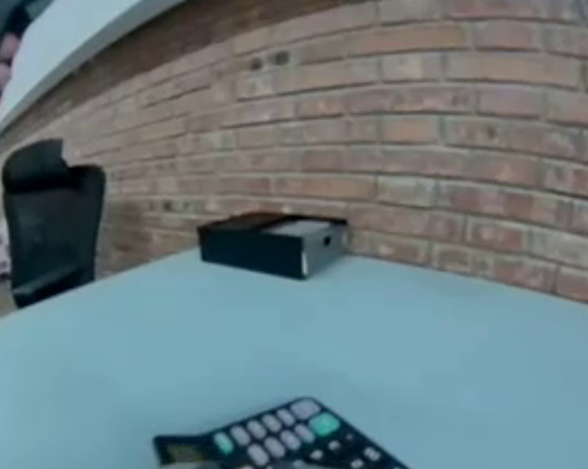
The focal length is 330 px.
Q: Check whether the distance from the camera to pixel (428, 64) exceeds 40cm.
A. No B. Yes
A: B. Yes
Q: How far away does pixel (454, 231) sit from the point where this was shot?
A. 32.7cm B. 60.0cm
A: B. 60.0cm
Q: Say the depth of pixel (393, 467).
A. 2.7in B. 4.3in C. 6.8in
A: C. 6.8in
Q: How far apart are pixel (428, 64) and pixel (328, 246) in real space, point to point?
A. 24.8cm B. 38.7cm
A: B. 38.7cm
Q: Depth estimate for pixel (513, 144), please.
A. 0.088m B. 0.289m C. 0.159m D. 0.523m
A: D. 0.523m
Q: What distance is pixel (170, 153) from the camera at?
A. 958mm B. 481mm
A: A. 958mm
